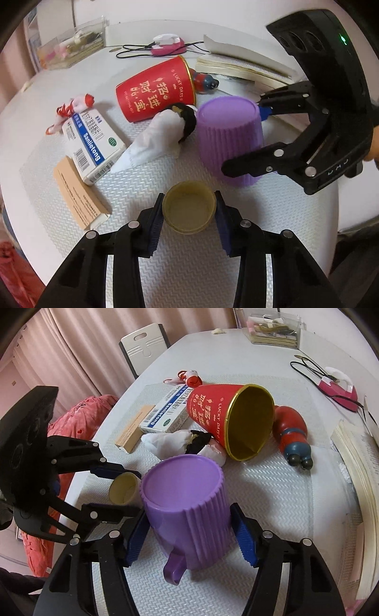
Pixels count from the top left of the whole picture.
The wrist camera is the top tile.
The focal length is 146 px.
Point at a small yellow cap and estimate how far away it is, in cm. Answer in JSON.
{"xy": [189, 207], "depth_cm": 10.6}
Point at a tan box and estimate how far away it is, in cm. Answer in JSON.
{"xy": [79, 201], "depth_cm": 10.3}
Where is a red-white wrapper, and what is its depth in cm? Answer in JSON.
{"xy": [73, 109], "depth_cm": 13.9}
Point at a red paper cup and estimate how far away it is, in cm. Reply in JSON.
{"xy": [157, 93], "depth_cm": 13.1}
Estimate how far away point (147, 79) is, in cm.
12.4
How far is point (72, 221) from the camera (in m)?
0.104
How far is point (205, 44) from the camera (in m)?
0.226
